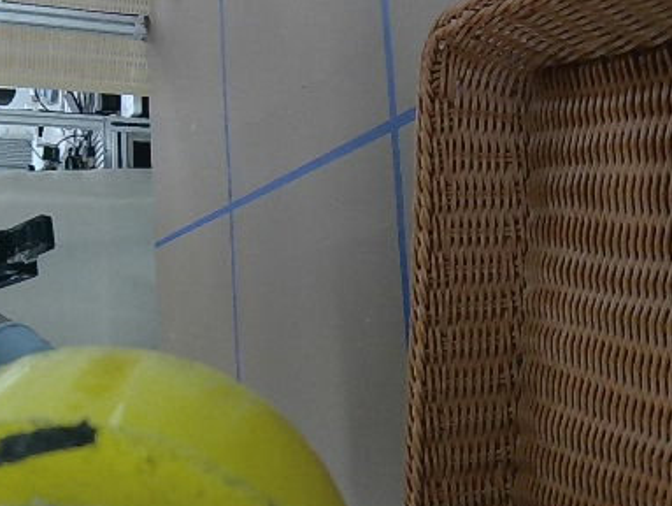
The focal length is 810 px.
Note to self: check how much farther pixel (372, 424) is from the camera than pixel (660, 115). Compared with pixel (660, 115), pixel (372, 424) is farther from the lens by 28.7 cm.
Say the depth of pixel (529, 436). The camera depth at pixel (529, 436) is 50.2 cm.
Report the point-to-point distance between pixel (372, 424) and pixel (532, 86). The real-world distance between pixel (372, 424) and pixel (532, 86) is approximately 32.9 cm.
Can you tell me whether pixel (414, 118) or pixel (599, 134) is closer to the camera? Looking at pixel (414, 118) and pixel (599, 134), the camera sits closer to pixel (599, 134).
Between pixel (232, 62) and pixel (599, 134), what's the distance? The straight-line distance between pixel (232, 62) and pixel (599, 134) is 64.3 cm.
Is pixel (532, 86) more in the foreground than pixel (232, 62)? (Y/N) Y
